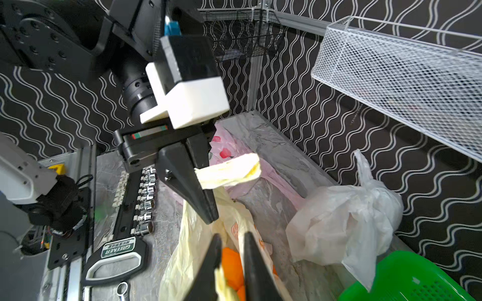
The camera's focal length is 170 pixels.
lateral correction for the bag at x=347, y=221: Right
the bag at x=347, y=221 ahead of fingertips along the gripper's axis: 7.4 in
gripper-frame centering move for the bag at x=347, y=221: 9.2 in right, 7.7 in down
